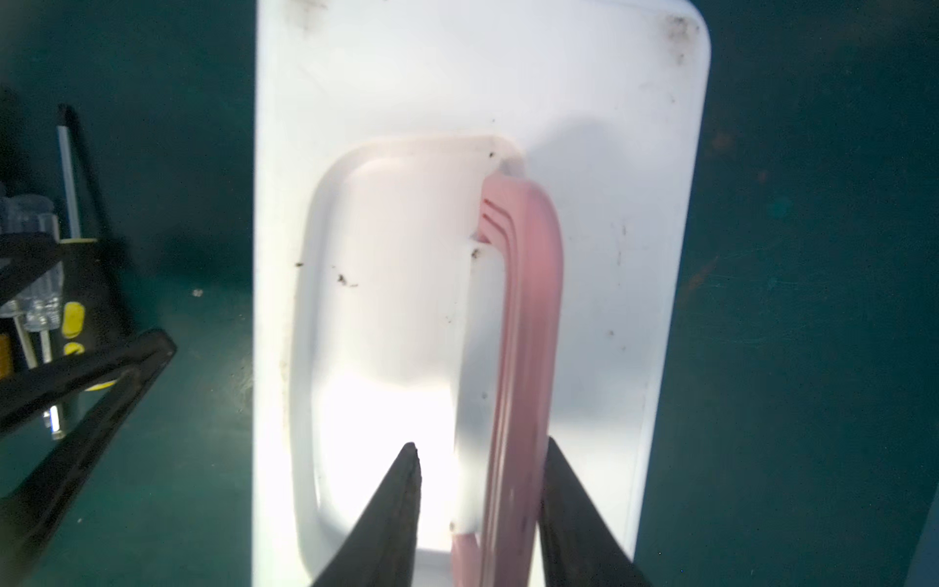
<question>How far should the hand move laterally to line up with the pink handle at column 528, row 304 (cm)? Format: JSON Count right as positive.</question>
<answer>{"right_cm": 1.2}</answer>
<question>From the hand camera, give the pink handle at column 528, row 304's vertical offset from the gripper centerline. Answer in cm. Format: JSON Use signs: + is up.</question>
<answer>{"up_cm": 5.7}</answer>
